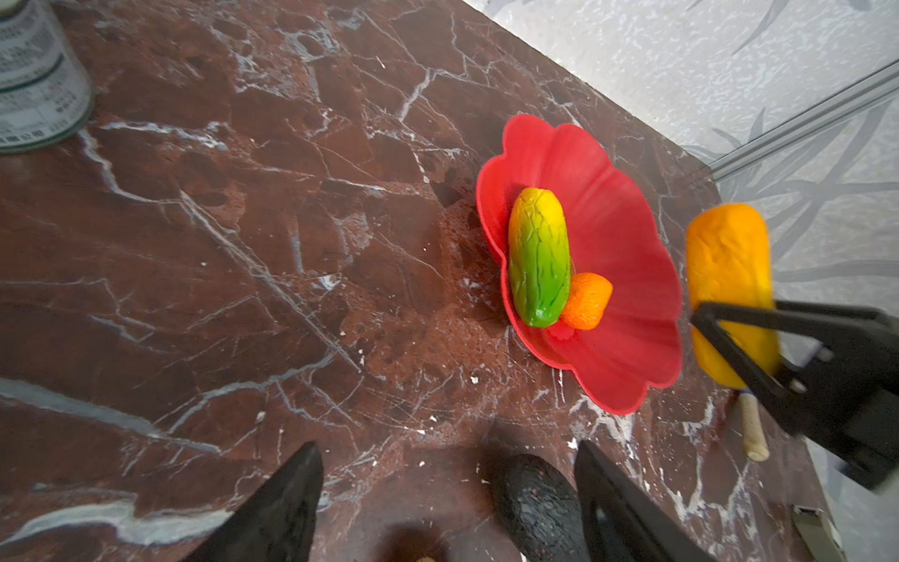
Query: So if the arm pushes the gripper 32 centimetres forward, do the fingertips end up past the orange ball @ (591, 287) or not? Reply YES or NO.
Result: YES.
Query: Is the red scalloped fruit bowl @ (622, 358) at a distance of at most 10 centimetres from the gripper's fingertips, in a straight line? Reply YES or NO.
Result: NO.
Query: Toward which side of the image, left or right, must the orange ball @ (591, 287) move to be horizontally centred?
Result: Left.
